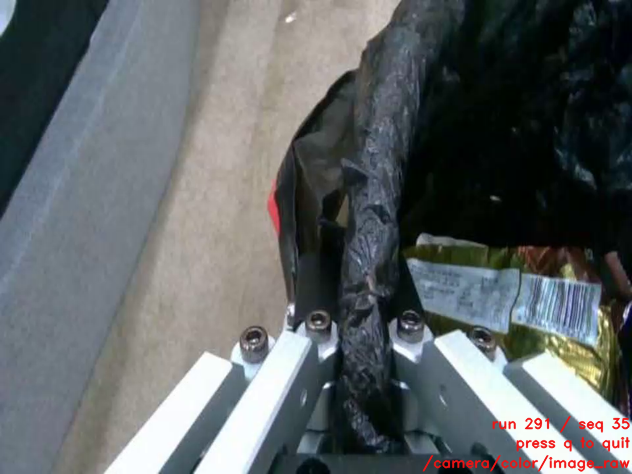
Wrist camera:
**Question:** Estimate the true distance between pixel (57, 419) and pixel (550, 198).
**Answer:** Around 53.9 cm.

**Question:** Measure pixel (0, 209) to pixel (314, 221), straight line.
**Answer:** Around 34.6 cm.

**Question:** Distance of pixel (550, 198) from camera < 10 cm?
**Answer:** No.

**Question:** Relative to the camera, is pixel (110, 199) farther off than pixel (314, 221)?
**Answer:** Yes.

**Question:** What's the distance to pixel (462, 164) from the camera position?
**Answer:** Around 20.7 cm.

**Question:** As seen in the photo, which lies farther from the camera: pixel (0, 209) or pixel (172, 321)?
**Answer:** Pixel (172, 321).

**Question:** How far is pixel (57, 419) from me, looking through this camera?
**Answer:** Around 39.3 cm.

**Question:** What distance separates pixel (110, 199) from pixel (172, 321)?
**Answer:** Around 15.0 cm.

